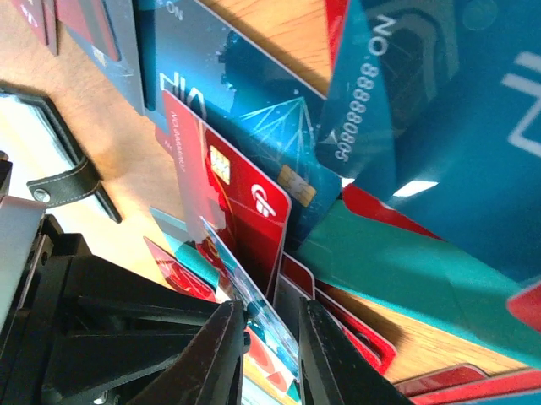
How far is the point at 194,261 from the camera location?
187 millimetres

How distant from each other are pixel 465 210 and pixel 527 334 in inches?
1.18

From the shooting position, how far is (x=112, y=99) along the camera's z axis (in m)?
0.140

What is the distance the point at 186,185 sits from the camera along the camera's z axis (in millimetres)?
132

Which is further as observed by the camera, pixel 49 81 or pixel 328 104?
pixel 49 81

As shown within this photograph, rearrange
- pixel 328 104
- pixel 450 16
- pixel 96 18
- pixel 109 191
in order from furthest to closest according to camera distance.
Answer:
pixel 109 191 → pixel 96 18 → pixel 328 104 → pixel 450 16

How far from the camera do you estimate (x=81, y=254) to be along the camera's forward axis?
16.4 cm

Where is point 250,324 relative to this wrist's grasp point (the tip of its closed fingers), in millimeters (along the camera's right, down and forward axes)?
(-9, 28, 70)

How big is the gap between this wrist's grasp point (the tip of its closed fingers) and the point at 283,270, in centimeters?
2.1

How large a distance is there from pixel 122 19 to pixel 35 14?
80 millimetres

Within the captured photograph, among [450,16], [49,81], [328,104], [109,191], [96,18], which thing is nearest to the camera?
[450,16]

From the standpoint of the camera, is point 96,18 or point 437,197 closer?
point 437,197

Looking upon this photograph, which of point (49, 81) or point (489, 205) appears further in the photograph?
point (49, 81)

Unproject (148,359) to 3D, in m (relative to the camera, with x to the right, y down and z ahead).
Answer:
(-0.045, 0.061, 0.125)

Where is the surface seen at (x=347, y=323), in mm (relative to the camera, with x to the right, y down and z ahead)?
(26, 40, 107)

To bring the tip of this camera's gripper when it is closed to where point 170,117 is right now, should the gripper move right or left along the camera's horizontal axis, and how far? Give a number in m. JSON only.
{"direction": "left", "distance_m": 0.032}

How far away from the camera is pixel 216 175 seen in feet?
0.353

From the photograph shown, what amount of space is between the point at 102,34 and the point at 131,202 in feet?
0.418

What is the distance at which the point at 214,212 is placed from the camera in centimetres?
12.7

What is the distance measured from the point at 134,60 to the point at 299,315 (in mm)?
89

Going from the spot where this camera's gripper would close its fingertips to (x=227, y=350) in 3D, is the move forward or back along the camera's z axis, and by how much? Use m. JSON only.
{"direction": "back", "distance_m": 0.022}

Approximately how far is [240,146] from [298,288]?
5.1cm

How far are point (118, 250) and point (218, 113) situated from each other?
32.7 cm

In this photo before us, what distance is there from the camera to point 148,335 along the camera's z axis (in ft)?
0.425

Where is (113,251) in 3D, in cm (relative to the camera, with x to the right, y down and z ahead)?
(-18.6, 6.2, 39.9)

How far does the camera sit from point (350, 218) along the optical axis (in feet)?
0.258

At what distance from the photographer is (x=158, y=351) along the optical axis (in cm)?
12.8
